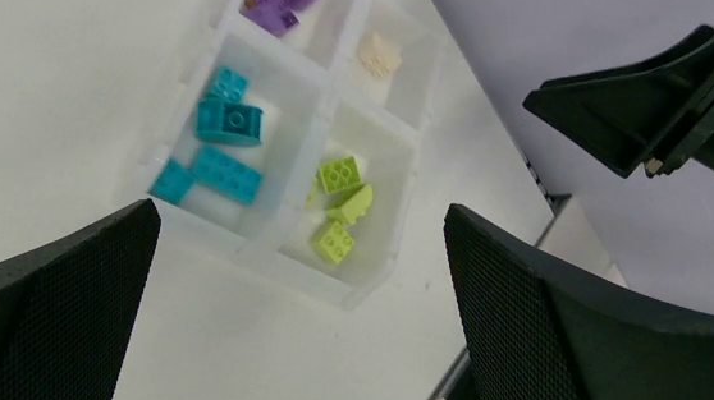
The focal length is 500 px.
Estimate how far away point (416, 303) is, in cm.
57.5
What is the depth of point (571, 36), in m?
0.633
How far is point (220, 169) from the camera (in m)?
0.460
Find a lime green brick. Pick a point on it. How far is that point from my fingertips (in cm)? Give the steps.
Where the fingertips would meet: pixel (299, 210), depth ≈ 14.9 cm
Lime green brick: pixel (334, 243), depth ≈ 51.1 cm
Ahead = object depth − fingertip depth = 51.1 − 14.9 = 36.2 cm
Right of the fingertips ≈ 2.1 cm
Down from the fingertips ≈ 7.6 cm
Distance = √(ahead² + right² + down²) = √(36.2² + 2.1² + 7.6²) = 37.0 cm
